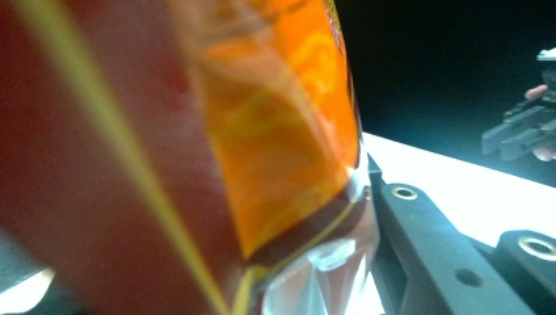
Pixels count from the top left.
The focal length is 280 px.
Say the depth of pixel 468,104. ~682 mm
What's the distance to pixel 415,156 from the camera position? ~565 mm
Determine whether pixel 392,175 is positioned at a distance of less than 340 mm from the camera. No
Range to pixel 464,211? ~434 mm
Depth-wise, which is further back, pixel 546,88 or pixel 382,159? Pixel 382,159
At what distance from the camera does pixel 446,146 appear? ~744 mm
